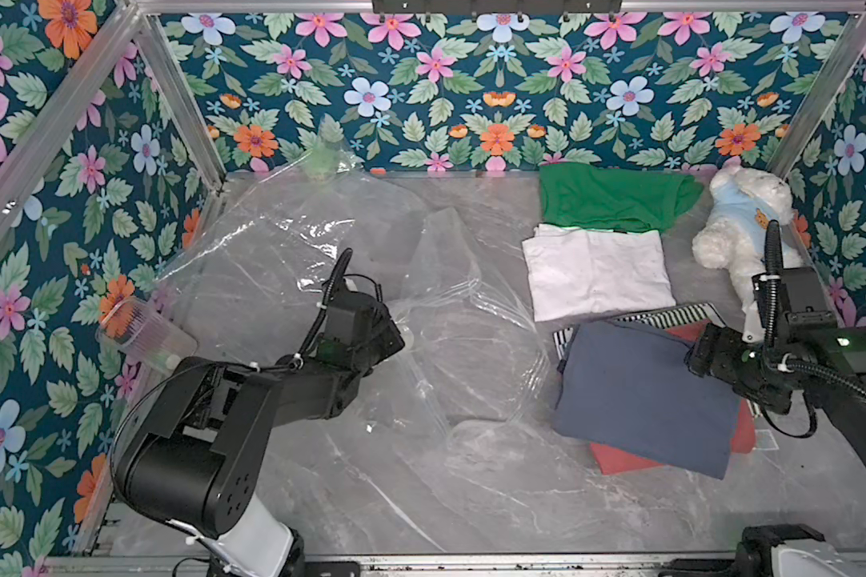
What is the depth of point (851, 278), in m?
1.04
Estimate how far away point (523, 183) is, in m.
1.22
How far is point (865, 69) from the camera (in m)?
1.00
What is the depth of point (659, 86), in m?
1.10
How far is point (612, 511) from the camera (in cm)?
81.8
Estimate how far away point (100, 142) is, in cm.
90.6
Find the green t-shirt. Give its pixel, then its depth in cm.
(585, 195), 117.6 cm
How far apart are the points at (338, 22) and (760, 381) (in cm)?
83.1
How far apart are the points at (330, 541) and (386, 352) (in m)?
0.26
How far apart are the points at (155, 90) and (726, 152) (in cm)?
112.3
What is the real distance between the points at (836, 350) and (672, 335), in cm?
35.1
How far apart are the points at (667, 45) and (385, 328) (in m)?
0.69
